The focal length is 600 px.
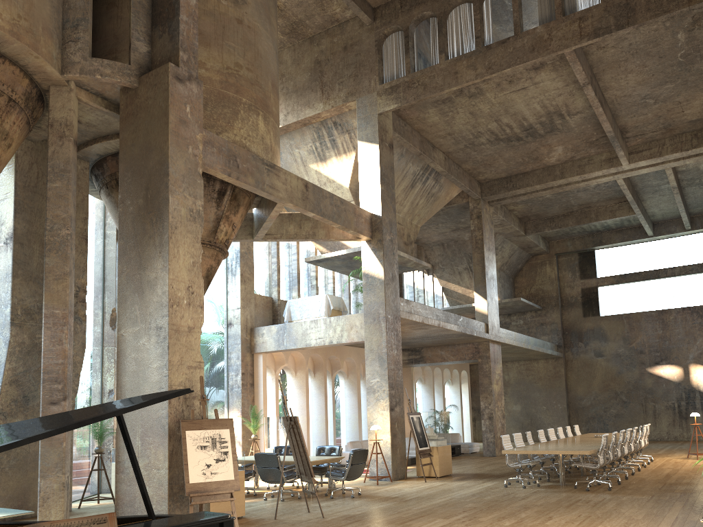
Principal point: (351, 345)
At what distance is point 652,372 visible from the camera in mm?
26067

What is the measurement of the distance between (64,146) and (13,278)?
2584mm

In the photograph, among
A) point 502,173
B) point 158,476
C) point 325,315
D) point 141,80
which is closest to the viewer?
point 158,476

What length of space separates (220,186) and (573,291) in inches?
833

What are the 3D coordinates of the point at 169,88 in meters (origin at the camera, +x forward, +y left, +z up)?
(8.33, 2.52, 3.54)

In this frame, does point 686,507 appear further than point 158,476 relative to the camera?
Yes

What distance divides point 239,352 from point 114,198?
6193 millimetres

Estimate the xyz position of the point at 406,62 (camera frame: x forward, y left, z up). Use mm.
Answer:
(14352, -1298, 6734)

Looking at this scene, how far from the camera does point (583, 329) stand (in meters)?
27.8

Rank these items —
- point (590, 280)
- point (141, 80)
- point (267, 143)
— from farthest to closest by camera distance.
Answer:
point (590, 280)
point (267, 143)
point (141, 80)

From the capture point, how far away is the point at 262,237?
46.1 ft

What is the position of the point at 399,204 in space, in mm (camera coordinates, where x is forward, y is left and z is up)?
(18967, -1500, 4410)

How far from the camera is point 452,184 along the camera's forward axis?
2030 cm

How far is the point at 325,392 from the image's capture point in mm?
19143

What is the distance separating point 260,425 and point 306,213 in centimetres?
627

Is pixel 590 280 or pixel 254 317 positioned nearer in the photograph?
pixel 254 317

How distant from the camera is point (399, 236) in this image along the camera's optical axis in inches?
754

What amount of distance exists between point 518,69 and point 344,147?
4755 mm

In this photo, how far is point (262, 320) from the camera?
17.5 m

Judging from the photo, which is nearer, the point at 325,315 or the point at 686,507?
the point at 686,507

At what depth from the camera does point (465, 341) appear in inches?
796

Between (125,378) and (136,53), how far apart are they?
185 inches

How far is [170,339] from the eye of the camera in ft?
26.1
